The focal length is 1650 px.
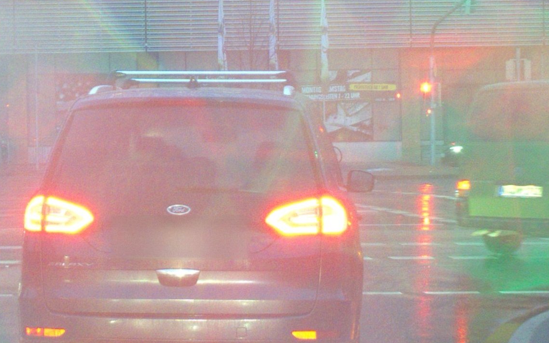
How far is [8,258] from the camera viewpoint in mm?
7943

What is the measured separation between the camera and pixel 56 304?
8.05 metres

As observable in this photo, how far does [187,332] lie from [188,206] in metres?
0.60

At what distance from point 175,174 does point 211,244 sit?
0.39 meters

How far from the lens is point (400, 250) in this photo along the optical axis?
8.02 metres

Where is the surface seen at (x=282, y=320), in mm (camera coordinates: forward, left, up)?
(7972, -37, -717)

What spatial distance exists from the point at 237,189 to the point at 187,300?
1.92 ft

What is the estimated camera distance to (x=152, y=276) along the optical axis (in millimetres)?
7969

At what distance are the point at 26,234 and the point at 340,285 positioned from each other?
156 centimetres

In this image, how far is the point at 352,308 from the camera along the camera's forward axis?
26.2 feet

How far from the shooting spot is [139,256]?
7.99 m

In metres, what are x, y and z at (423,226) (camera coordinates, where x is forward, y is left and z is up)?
(7.99, -0.72, -0.27)

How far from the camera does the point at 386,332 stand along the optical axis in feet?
26.3

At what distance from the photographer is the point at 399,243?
26.3 ft

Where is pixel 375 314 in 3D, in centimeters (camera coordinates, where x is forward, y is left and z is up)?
(798, -49, -69)

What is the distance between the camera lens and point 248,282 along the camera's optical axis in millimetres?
7979

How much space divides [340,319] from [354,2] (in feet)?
194

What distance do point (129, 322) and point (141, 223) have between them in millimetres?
484
